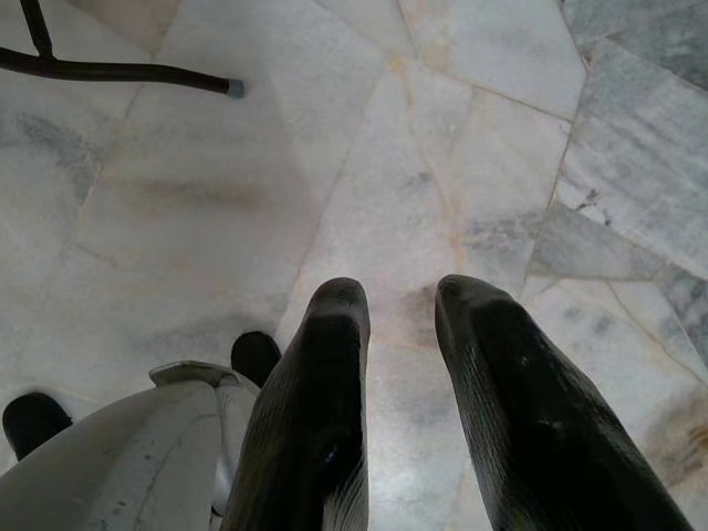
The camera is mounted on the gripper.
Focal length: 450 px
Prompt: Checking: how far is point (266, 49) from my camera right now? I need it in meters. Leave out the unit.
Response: 0.697

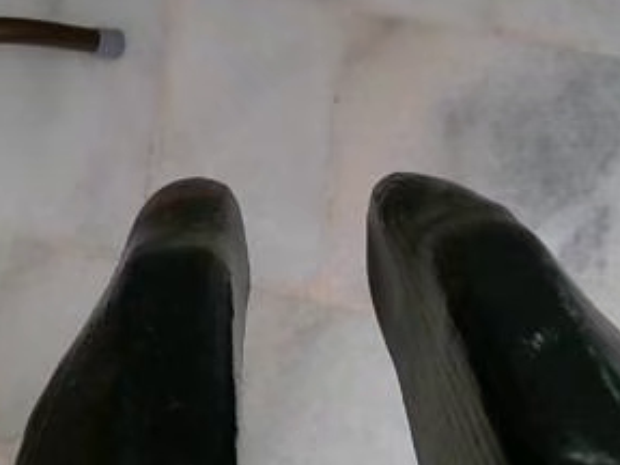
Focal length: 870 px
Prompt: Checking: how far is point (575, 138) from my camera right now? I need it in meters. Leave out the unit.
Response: 0.762

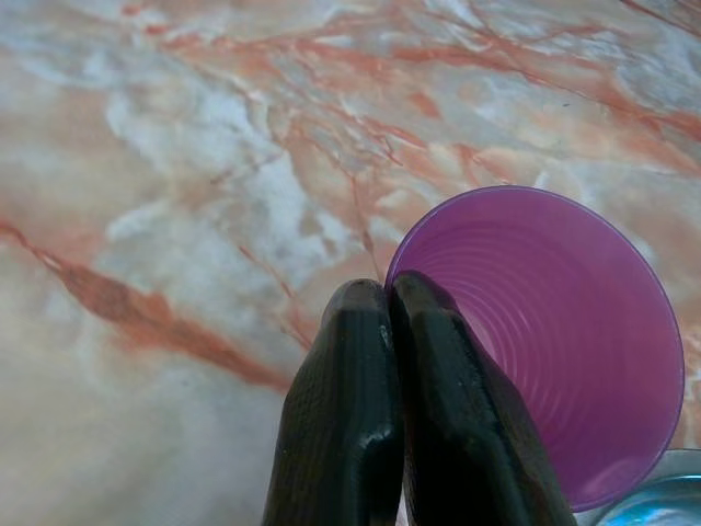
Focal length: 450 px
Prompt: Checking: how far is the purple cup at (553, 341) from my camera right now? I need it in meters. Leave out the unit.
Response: 0.146

